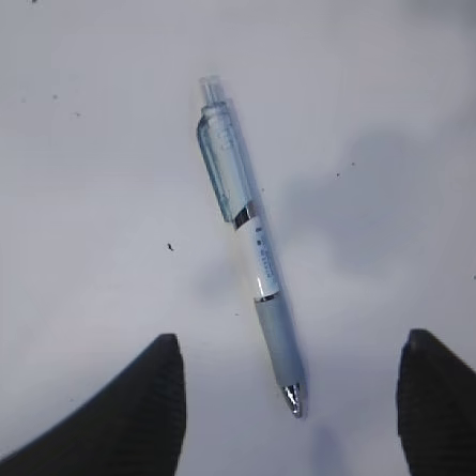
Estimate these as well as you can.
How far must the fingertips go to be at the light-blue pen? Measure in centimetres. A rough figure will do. 11 cm away.
